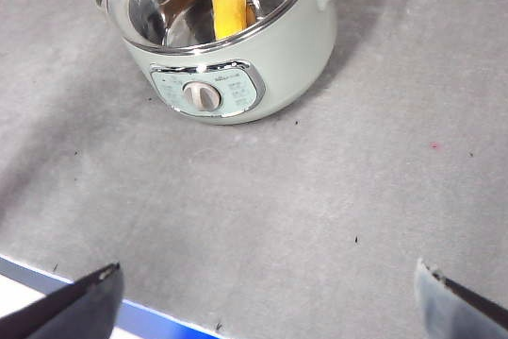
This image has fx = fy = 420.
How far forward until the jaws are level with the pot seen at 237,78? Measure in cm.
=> 33.0
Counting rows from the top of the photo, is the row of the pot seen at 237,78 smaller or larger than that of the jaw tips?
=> smaller
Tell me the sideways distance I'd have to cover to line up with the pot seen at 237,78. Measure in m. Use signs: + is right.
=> -0.040
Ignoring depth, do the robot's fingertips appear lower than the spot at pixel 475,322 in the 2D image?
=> no
